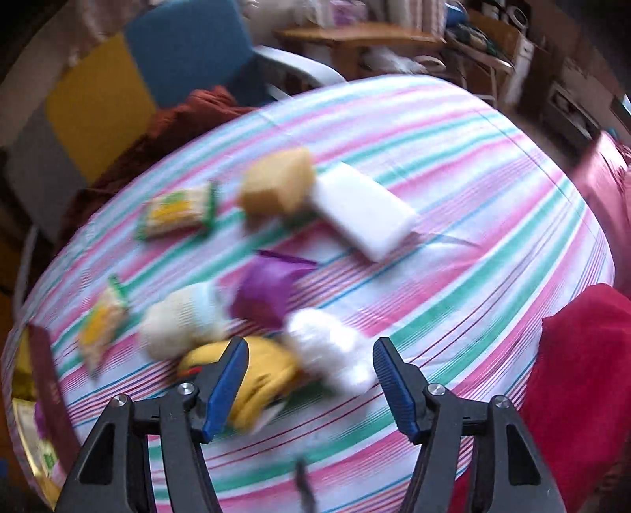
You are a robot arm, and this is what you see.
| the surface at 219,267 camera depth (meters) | 0.21 |
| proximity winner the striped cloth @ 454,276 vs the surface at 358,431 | surface at 358,431 |
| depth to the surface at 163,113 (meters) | 0.46 |
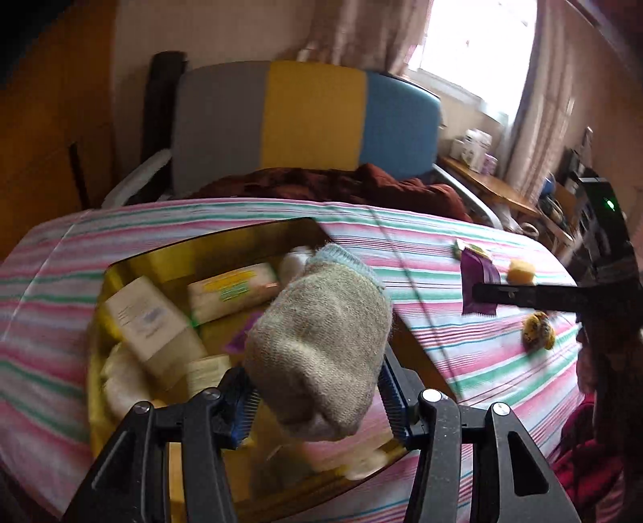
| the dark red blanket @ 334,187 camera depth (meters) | 0.77 |
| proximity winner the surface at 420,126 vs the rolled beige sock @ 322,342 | rolled beige sock @ 322,342 |
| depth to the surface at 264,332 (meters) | 0.08 |
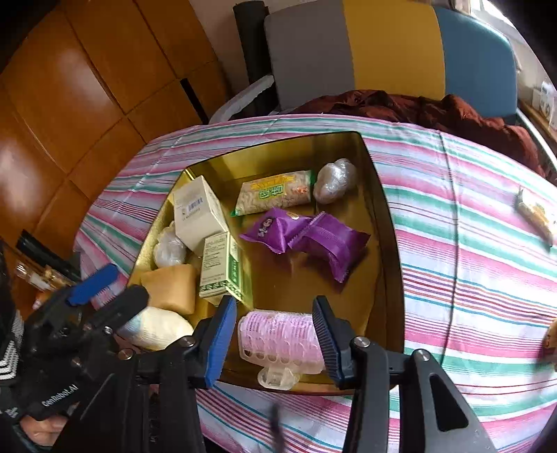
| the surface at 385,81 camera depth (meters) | 0.56 |
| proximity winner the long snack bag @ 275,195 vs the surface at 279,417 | surface at 279,417 |
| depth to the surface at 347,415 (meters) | 0.13 |
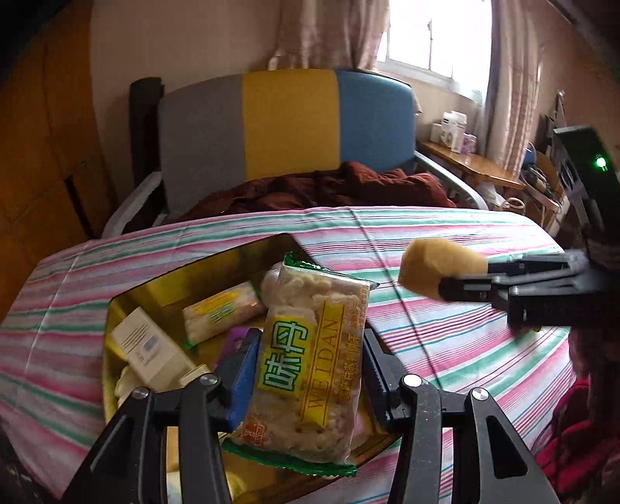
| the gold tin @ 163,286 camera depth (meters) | 0.27 |
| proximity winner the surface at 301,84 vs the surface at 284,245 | surface at 284,245 |
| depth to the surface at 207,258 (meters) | 0.29 |
